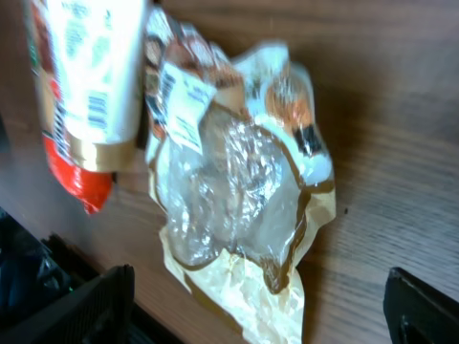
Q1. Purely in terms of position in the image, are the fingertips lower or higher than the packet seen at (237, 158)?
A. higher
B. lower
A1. B. lower

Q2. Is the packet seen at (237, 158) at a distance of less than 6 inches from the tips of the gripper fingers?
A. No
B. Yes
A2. B. Yes

